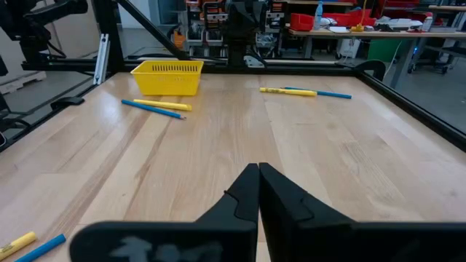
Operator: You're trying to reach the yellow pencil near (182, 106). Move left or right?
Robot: left
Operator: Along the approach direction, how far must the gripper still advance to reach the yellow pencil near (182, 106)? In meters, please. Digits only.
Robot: 0.371
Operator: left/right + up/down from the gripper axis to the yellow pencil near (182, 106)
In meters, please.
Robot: left: 0.118 / down: 0.065
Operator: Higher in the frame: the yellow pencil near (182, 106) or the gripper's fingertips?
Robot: the yellow pencil near (182, 106)
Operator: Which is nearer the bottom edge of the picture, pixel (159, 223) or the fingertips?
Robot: pixel (159, 223)
